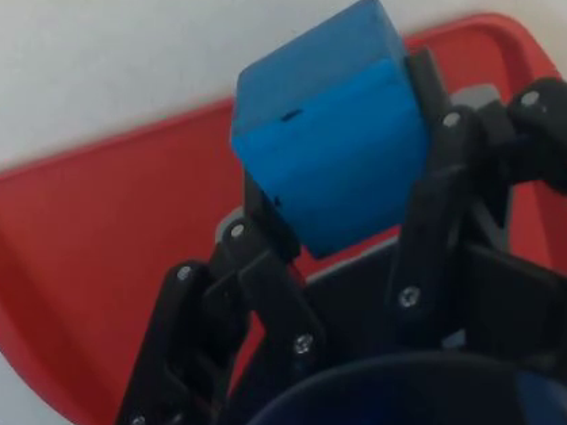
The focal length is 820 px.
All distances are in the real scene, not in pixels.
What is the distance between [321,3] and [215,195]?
0.133 metres

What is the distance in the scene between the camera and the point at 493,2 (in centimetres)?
42.5

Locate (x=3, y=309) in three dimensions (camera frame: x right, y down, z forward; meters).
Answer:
(-0.182, 0.063, 0.526)

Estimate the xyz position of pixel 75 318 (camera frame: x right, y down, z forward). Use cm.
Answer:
(-14.4, 7.4, 56.1)

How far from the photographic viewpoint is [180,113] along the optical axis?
18.43 inches

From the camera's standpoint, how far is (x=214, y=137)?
0.474 metres

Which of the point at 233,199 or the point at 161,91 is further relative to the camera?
the point at 233,199

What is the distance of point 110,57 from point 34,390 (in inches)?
9.92

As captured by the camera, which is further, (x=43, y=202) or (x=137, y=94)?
(x=43, y=202)

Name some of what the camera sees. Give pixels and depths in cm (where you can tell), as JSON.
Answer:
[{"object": "tray", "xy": [81, 236], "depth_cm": 52.0}, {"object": "block", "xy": [334, 129]}]

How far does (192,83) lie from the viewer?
1.499 ft

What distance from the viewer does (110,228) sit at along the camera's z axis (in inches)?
20.28

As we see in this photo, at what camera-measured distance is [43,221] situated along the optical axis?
0.514 m

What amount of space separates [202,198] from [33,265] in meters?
0.129

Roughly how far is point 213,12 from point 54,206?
0.164 m

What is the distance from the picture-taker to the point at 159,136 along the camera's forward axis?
47.4 centimetres

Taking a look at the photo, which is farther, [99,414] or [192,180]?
[99,414]

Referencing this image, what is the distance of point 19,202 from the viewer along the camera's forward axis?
50.6 centimetres
